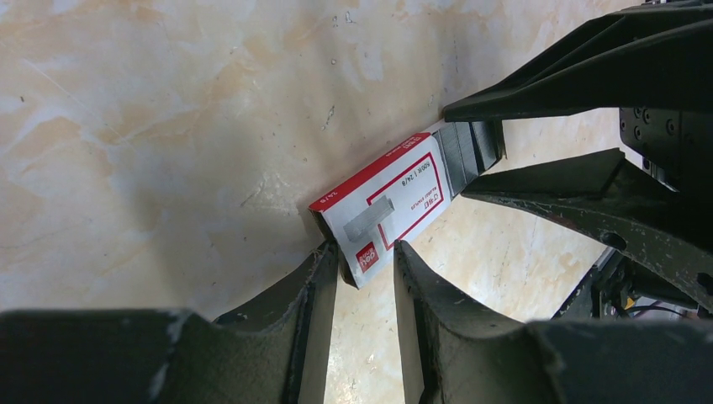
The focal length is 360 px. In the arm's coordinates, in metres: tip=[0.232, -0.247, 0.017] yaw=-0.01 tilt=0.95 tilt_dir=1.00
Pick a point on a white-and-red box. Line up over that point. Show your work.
White-and-red box: pixel (387, 202)
Spot straight below the gripper: (362, 249)
Error right in the picture ≈ 0.013 m
Error up in the picture ≈ 0.019 m
Picture right, in the arm's axes = (cos(yaw), sin(yaw)) = (cos(-0.01), sin(-0.01)) = (1.000, -0.010)
Picture up, in the arm's axes = (-sin(yaw), cos(yaw)) = (0.010, 1.000)
Move = error right * picture right + error up * picture up = 0.013 * (1.000, -0.010) + 0.019 * (0.010, 1.000) = (0.013, 0.019) m
Goal = tip + move = (0.232, -0.247) + (0.013, 0.019) = (0.245, -0.228) m
Length of the move = sqrt(0.013^2 + 0.019^2) = 0.023 m
Lined up to begin with (within 0.02 m)? 0.023 >= 0.02, so no
